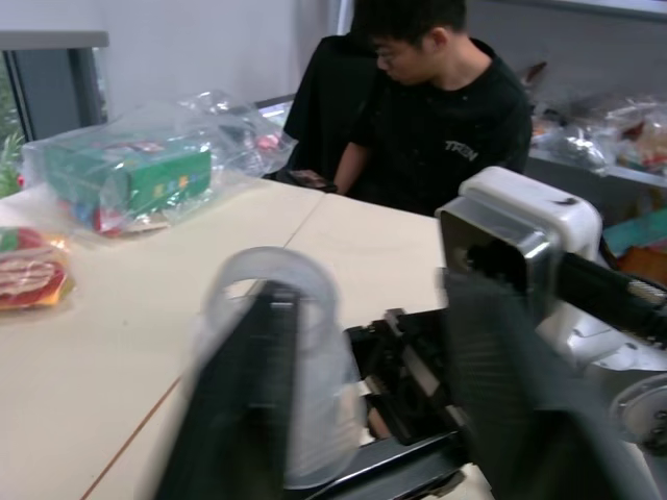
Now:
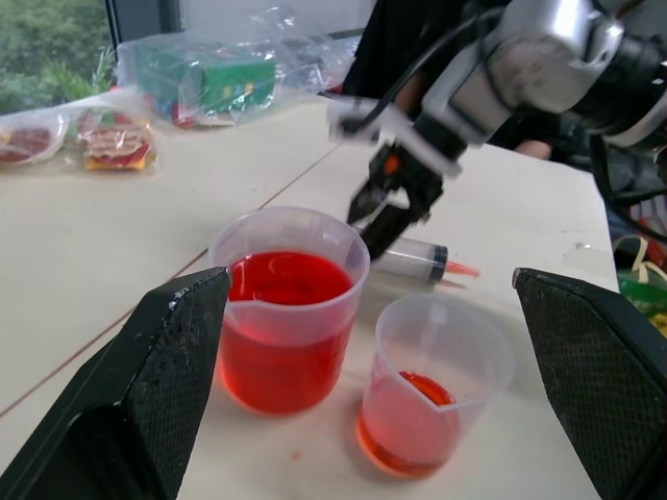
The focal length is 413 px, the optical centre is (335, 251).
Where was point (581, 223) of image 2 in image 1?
hidden
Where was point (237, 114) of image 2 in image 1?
[171, 213]
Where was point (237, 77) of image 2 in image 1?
[169, 174]
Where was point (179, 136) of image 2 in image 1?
[104, 248]
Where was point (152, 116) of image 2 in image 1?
[69, 224]
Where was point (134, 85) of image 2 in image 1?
[46, 188]
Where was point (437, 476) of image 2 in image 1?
out of view
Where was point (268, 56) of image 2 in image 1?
[203, 149]
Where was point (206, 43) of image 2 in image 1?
[131, 137]
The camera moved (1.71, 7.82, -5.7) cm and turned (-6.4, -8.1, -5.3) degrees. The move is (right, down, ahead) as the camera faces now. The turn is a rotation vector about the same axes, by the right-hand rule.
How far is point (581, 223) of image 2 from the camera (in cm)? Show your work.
In image 1: hidden, so can't triangulate
Depth by eye ~ 50.7 cm
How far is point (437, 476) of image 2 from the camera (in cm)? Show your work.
In image 1: out of view, so can't triangulate
Depth by eye ~ 23.4 cm
